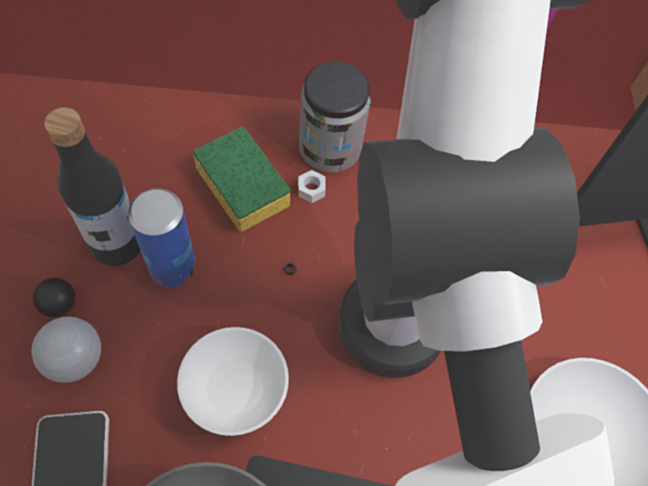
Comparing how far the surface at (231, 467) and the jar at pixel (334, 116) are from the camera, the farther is the jar at pixel (334, 116).
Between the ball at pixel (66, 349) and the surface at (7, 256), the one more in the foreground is the ball at pixel (66, 349).
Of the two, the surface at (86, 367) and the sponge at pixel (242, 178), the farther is the sponge at pixel (242, 178).
